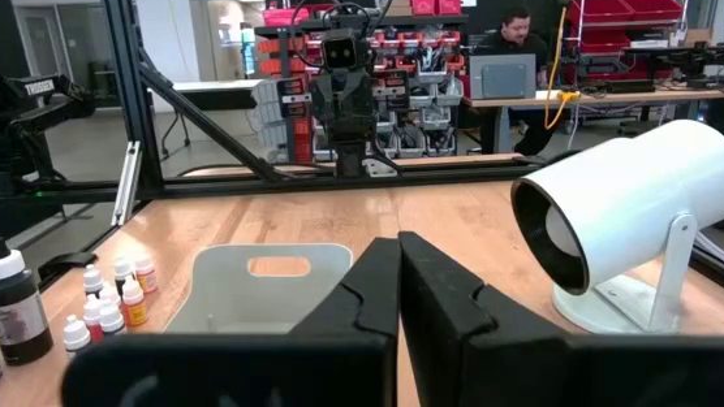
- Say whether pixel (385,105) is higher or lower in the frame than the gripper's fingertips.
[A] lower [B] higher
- B
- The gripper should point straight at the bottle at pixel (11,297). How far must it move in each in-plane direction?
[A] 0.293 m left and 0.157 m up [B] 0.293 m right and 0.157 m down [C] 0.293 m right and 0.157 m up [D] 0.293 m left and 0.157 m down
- D
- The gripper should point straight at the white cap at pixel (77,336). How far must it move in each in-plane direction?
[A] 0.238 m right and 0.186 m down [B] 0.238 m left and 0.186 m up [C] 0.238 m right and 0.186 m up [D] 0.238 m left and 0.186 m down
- D
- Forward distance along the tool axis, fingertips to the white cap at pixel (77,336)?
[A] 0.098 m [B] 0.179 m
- B
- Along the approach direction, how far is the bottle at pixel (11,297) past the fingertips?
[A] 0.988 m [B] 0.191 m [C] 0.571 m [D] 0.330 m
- B
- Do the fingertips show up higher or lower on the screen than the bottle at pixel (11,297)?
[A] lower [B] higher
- B
